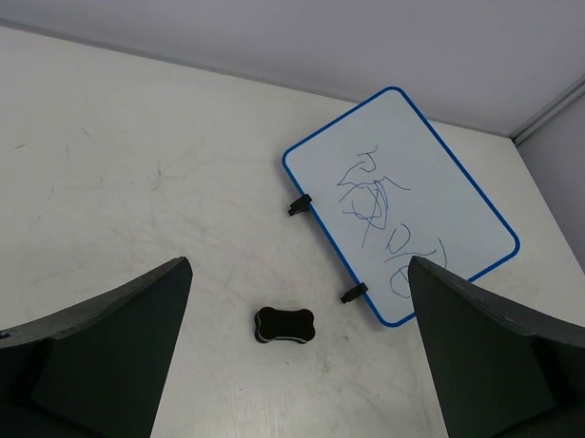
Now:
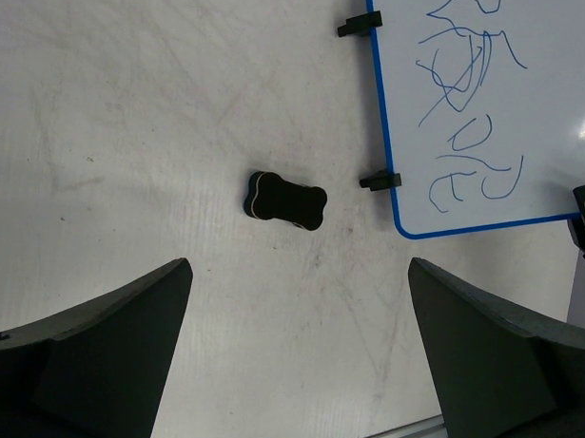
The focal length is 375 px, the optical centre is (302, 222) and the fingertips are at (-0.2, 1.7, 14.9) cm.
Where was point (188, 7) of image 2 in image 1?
[194, 230]
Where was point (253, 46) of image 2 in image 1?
[236, 238]
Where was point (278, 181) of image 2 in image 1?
[272, 311]
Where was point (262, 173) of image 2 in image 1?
[260, 309]
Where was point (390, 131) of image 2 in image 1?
[345, 257]
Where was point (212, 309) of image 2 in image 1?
[250, 422]
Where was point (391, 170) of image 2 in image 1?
[357, 282]
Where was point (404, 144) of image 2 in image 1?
[358, 262]
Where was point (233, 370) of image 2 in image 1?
out of view
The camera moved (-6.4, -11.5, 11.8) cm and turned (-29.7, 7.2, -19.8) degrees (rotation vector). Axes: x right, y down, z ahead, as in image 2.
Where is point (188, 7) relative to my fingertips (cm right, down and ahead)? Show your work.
Match in image 1: (194, 230)
Lens distortion: too large to triangulate
Depth ~ 27.0 cm
Right of the camera ~ -8.3 cm
Down from the camera ~ -15.7 cm
Offset = (right, down, depth) - fingertips = (-8.3, -15.7, 27.0) - (-0.2, 1.7, 14.9) = (-8.1, -17.4, 12.1) cm
Would closing now pinch that exact spot? no
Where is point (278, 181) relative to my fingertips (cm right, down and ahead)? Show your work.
Match in image 1: (272, 311)
Lens distortion: small
Without the rotation = (272, 311) rotated by (29.7, -7.2, 19.8) degrees = (228, 90)
Shift in y = 90 - 181 = -91 px
Pixels from centre = 90 - 222 = -132 px
Depth = (focal length * move down - pixels from centre * move ahead) / shift = (375 * (-11.5) - (-132) * 11.8) / (-91) = (-4312.5 - (-1557.6)) / (-91) = -2754.9 / (-91) = 30.3 cm
Right of the camera = (x - centre x) * depth / focal length = (278 - 302) * 30.3 / 375 = -1.9 cm
Down from the camera = (y - centre y) * depth / focal length = (181 - 222) * 30.3 / 375 = -3.3 cm
Offset = (right, down, depth) - fingertips = (-1.9, -3.3, 30.3) - (-0.2, 1.7, 14.9) = (-1.7, -5.0, 15.4) cm
Would closing now pinch that exact spot? no
